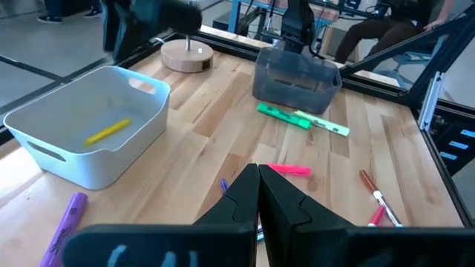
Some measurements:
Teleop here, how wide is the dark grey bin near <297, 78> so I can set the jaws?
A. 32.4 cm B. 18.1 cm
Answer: B
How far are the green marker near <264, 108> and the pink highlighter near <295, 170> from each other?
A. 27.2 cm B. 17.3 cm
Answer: B
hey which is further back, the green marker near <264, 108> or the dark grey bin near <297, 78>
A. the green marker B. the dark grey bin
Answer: B
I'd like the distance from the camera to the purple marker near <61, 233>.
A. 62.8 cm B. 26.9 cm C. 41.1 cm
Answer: B
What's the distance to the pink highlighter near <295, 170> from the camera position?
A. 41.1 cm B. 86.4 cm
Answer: A
